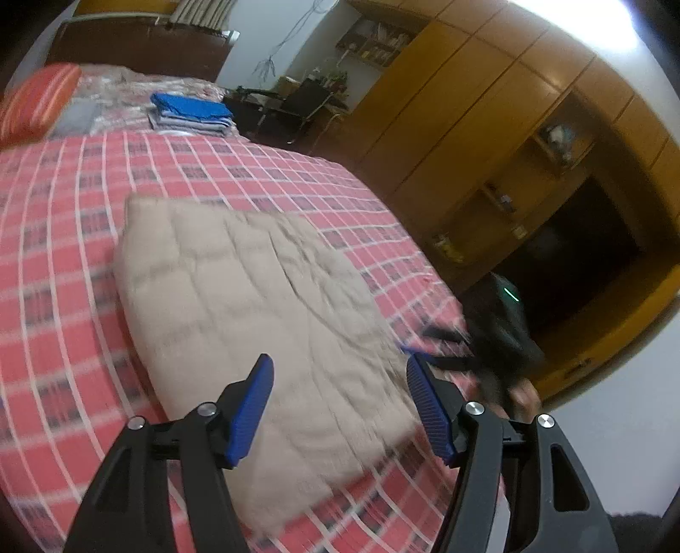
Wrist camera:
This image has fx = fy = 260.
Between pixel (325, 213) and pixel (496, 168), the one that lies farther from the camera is pixel (496, 168).
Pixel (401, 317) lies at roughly 450 millimeters from the camera.
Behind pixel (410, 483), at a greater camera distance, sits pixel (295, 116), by 1529 millimeters.
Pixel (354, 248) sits 492 millimeters from the camera.
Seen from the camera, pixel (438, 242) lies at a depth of 1586 millimeters.
